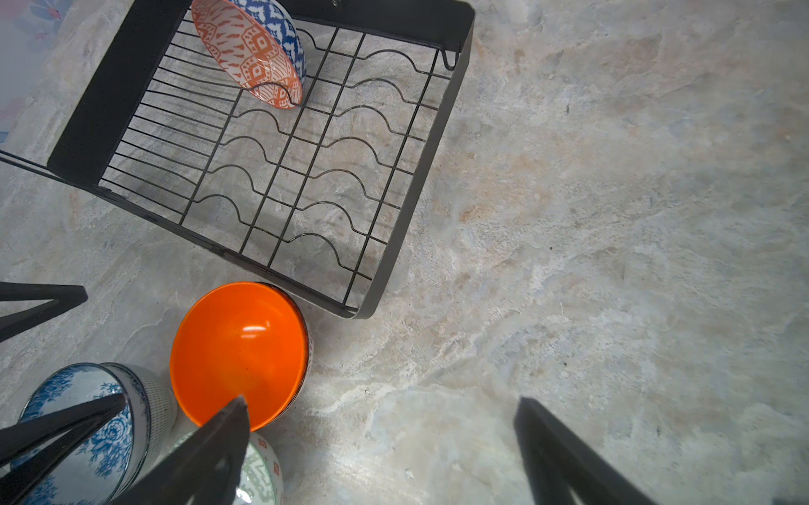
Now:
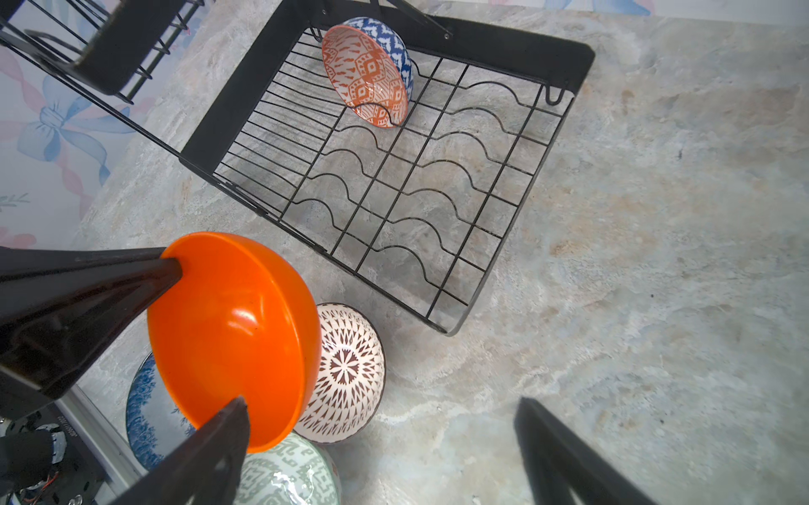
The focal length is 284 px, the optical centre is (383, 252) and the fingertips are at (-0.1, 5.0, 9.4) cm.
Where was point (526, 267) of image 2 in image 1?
[439, 238]
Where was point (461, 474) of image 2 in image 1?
[393, 451]
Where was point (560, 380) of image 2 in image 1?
[476, 342]
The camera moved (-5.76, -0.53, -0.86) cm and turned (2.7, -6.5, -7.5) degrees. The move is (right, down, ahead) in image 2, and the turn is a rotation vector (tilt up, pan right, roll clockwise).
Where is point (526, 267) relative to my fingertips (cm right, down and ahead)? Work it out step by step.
Match in image 1: (439, 238)
Lens distortion: small
Without the rotation = (439, 238) rotated by (-2.7, 6.5, 7.5) degrees = (474, 261)
Disparity in x = 474 − 526 = -52 px
Pixels from centre = 474 − 383 = 91 px
Depth = (focal length × move right − pixels from centre × move ahead) / disparity = (284 × (-5.76) − 91 × (-0.86)) / (-52) = (-1635.84 − (-78.26)) / (-52) = -1557.58 / (-52) = 30.0 cm
Right of the camera = (x − centre x) × depth / focal length = (526 − 383) × 30.0 / 284 = 15.1 cm
Down from the camera = (y − centre y) × depth / focal length = (267 − 252) × 30.0 / 284 = 1.6 cm
Offset = (right, down, depth) − fingertips = (15.1, 1.6, 30.0) − (-0.1, 5.0, 9.4) = (15.2, -3.4, 20.6) cm
Between the fingers? no
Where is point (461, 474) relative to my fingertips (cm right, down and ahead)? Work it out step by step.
Match in image 1: (393, 451)
Lens distortion: small
Without the rotation = (393, 451) rotated by (-2.7, 6.5, 7.5) degrees = (398, 475)
Disparity in x = 398 − 461 = -63 px
Pixels from centre = 398 − 383 = 15 px
Depth = (focal length × move right − pixels from centre × move ahead) / disparity = (284 × (-5.76) − 15 × (-0.86)) / (-63) = (-1635.84 − (-12.9)) / (-63) = -1622.94 / (-63) = 25.8 cm
Right of the camera ≈ 7.2 cm
Down from the camera ≈ 19.0 cm
Offset = (right, down, depth) − fingertips = (7.2, 19.0, 25.8) − (-0.1, 5.0, 9.4) = (7.3, 14.0, 16.4) cm
Between the fingers? no
